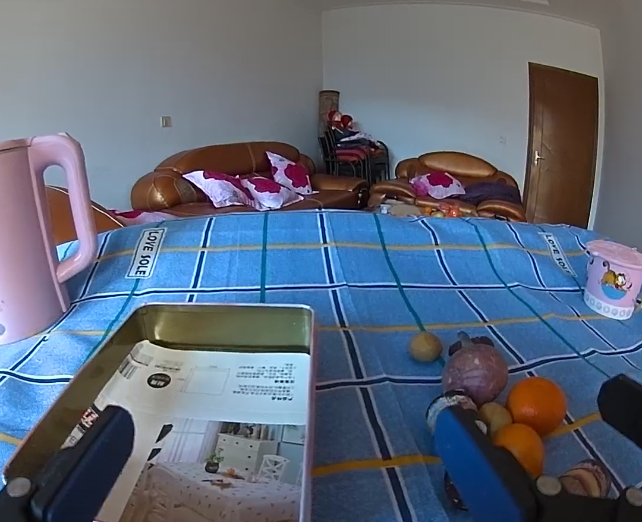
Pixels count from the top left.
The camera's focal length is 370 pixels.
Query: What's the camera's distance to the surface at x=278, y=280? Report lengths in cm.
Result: 41.0 centimeters.
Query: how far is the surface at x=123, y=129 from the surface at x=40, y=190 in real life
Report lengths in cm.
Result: I get 236.0 centimeters.
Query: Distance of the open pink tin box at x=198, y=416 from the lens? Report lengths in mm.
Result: Somewhere near 218 millimeters.
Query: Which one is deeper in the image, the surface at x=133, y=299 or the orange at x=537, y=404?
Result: That would be the surface at x=133, y=299.
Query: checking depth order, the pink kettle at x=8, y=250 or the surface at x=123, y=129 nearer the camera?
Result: The pink kettle at x=8, y=250 is closer to the camera.
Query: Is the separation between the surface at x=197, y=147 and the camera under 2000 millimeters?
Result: nope
